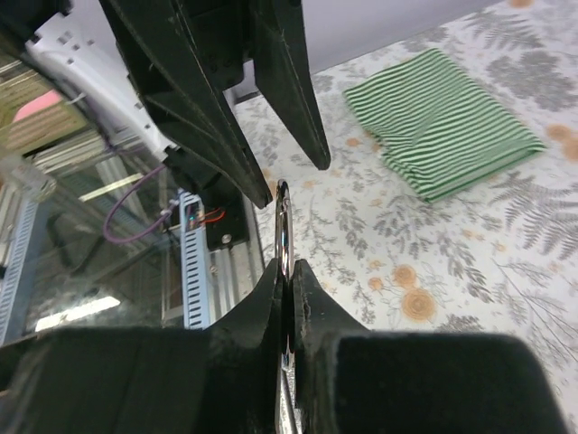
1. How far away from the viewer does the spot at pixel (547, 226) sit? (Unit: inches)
17.2
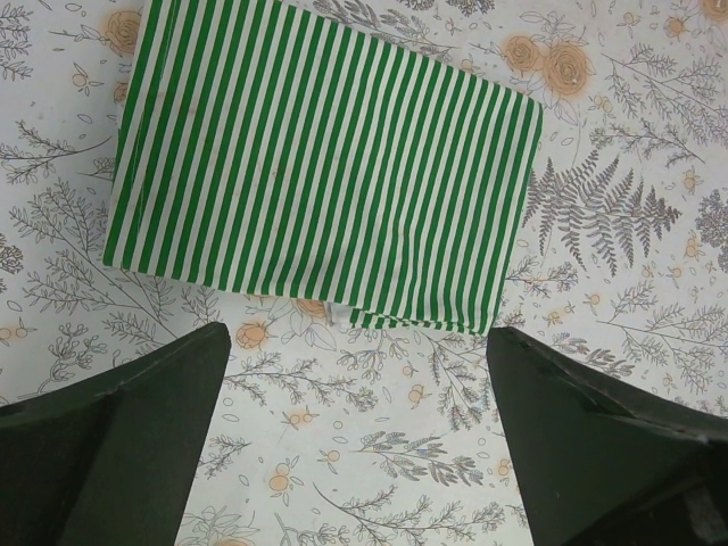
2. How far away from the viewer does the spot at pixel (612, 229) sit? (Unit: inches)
14.4
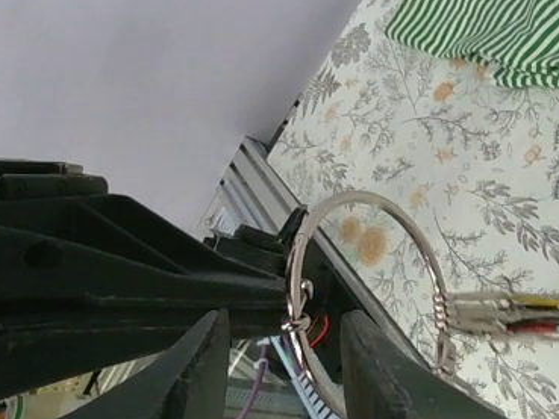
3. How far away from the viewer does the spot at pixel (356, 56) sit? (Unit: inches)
27.2
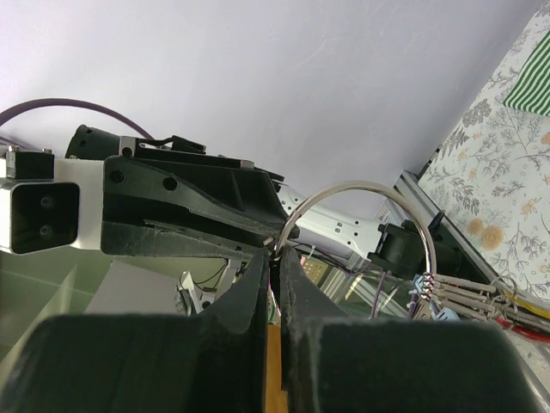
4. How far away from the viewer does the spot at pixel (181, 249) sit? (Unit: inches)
7.7
